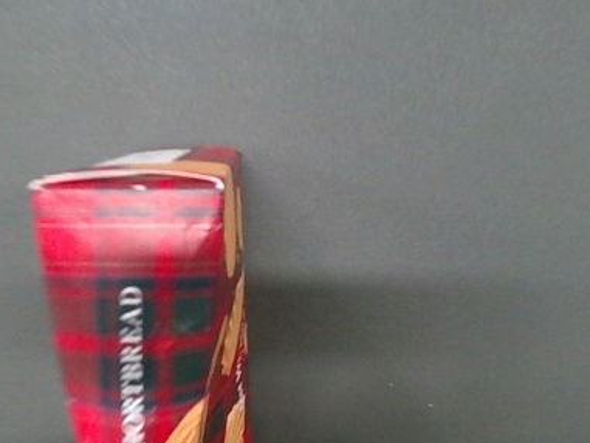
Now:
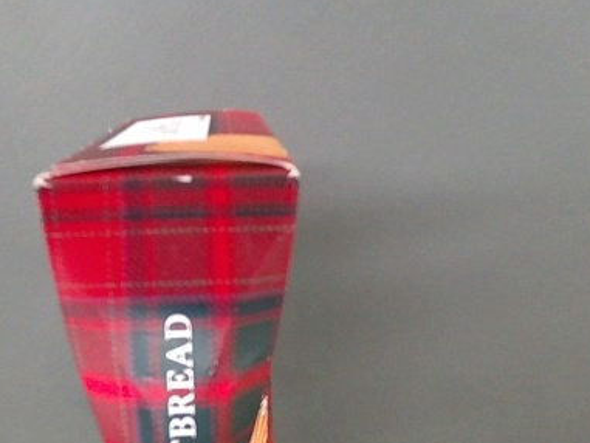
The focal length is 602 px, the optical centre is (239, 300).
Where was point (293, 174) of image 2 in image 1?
moved
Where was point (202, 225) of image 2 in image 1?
moved
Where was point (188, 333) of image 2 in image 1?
moved
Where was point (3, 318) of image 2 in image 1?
[328, 18]
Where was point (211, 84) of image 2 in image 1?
out of view
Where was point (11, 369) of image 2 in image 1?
[313, 127]
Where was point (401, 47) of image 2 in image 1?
out of view
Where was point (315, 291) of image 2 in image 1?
out of view
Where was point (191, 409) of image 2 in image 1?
moved
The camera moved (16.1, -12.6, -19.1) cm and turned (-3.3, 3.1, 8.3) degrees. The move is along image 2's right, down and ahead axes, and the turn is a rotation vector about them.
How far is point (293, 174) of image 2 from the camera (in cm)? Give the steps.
Same point in image 1: it moved, so can't triangulate
Depth by eye ≈ 9.1 cm
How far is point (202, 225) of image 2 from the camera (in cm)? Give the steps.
Same point in image 1: it moved, so can't triangulate
Depth by eye ≈ 8.8 cm
